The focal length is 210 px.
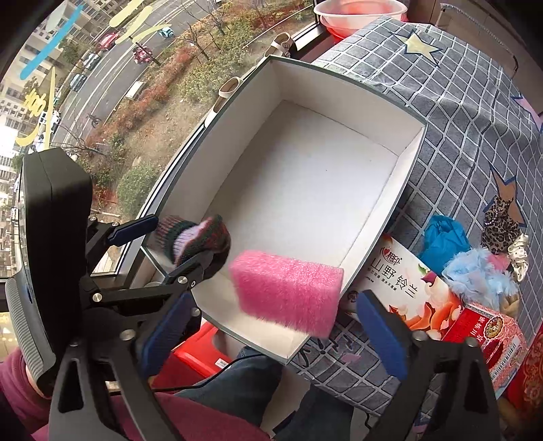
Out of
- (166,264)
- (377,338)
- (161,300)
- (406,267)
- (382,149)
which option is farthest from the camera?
(382,149)

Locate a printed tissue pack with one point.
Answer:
(408, 289)

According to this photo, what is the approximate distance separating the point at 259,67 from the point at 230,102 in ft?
0.200

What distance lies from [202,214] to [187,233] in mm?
112

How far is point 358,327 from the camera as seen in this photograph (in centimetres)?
24.4

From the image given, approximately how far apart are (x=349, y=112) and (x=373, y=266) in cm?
19.2

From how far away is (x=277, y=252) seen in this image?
10.66 inches

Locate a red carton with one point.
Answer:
[488,335]

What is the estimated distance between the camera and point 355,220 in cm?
25.3

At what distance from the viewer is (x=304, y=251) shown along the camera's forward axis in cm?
26.4

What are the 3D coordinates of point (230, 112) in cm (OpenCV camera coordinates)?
(-4.9, -13.7, 20.9)

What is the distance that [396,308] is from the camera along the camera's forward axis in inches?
7.02

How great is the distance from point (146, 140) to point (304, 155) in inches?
79.88

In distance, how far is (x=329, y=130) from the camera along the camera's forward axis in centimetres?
26.6

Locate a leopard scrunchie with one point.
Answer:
[502, 221]

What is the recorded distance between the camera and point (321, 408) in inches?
11.65

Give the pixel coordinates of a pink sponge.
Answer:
(289, 289)

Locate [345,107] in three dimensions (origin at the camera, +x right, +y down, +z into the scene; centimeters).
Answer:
(9.1, -15.9, 22.1)

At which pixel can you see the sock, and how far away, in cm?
[199, 241], 18.3 cm

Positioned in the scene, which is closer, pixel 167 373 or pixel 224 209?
pixel 224 209

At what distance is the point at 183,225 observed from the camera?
19.0 cm

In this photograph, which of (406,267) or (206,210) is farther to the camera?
(206,210)
